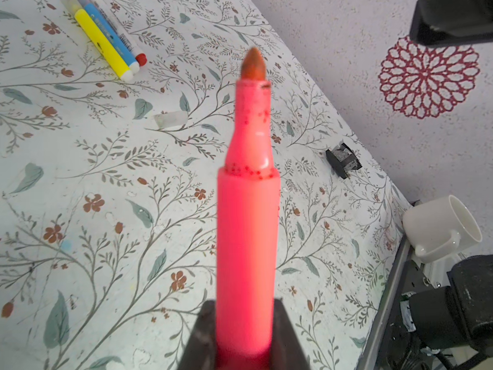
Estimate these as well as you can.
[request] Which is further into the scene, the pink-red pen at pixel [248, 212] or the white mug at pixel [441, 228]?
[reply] the white mug
